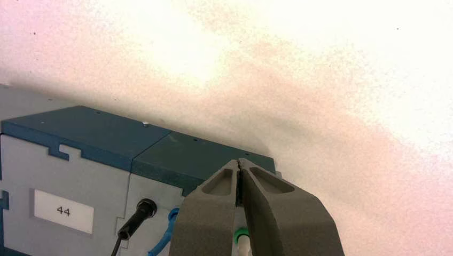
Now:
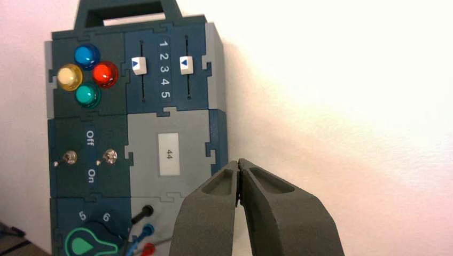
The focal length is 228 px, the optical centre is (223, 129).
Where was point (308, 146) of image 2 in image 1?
[369, 223]
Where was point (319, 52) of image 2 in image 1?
[421, 85]
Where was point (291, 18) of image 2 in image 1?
[382, 18]
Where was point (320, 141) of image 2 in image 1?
[389, 218]
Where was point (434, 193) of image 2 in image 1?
out of view
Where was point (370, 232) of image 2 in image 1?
out of view
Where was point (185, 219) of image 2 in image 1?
on the gripper
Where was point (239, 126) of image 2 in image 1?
hidden
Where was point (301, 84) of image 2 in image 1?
[377, 136]
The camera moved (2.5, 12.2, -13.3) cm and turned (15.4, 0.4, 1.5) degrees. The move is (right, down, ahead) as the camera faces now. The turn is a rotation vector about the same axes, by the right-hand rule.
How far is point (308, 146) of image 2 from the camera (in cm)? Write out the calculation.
Same point in image 1: (369, 223)
Lens distortion: small
With the camera's turn undone = (369, 223) rotated by (-15.4, -0.4, -1.5) degrees = (394, 300)
Disparity in y = 300 - 146 = 154 px
Pixels from centre = 300 - 129 = 171 px
Depth = (focal length · move down - pixels from centre · move ahead) / disparity = (228 · 12.2 - 171 · (-13.3)) / 154 = (2781.6 - (-2274.3)) / 154 = 5055.9 / 154 = 32.8 cm
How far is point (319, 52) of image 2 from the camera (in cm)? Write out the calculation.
Same point in image 1: (421, 85)
Lens distortion: small
With the camera's turn undone = (421, 85) rotated by (-15.4, -0.4, -1.5) degrees = (414, 142)
Disparity in x = 414 - 319 = 95 px
Pixels from centre = 414 - 223 = 191 px
Depth = (focal length · move right - pixels from centre · move ahead) / disparity = (228 · 2.5 - 191 · (-13.3)) / 95 = (570 - (-2540.3)) / 95 = 3110.3 / 95 = 32.7 cm
